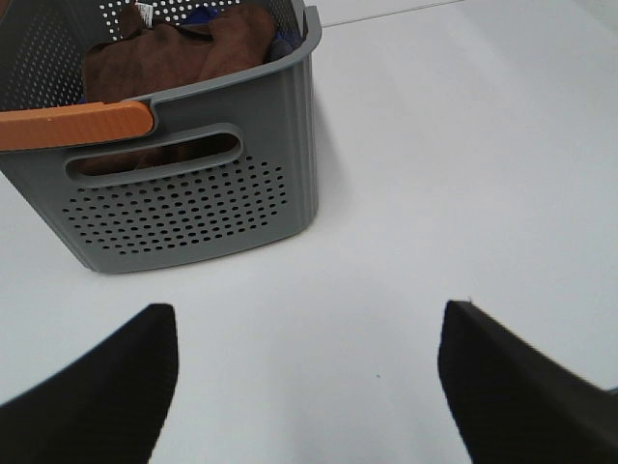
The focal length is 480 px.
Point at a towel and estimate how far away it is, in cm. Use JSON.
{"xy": [174, 58], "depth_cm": 46.0}
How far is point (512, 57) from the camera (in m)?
0.623
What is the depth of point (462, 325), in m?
0.106
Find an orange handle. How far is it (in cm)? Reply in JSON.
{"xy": [77, 124], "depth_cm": 29.1}
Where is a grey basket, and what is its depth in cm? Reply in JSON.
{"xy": [193, 203], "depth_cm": 37.8}
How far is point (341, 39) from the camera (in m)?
0.684
